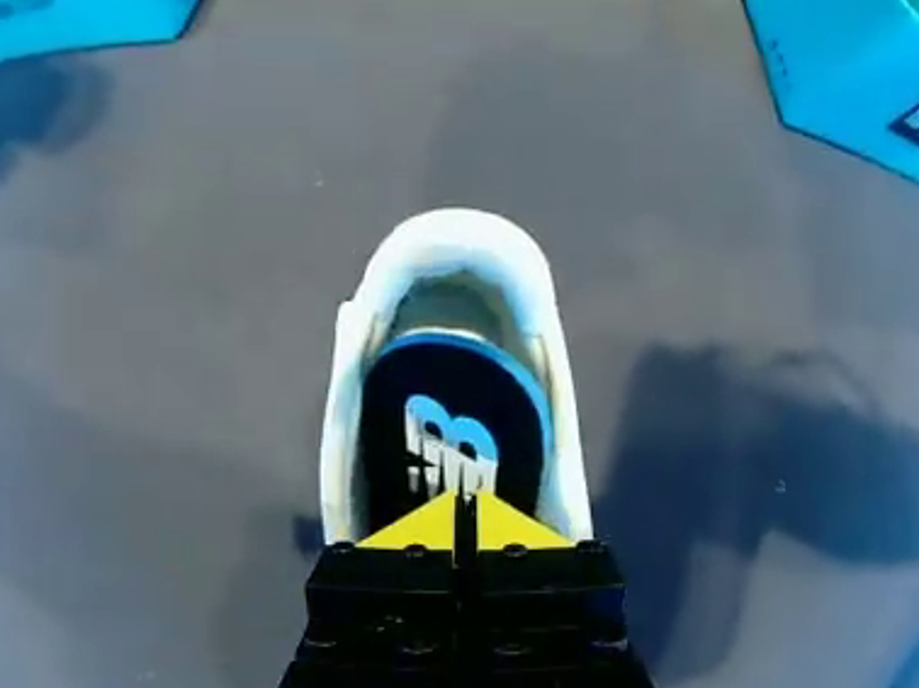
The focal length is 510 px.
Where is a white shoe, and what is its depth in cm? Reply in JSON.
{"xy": [489, 431], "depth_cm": 13.6}
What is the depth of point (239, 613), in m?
0.189
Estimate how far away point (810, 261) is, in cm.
27.4
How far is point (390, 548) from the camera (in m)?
0.080
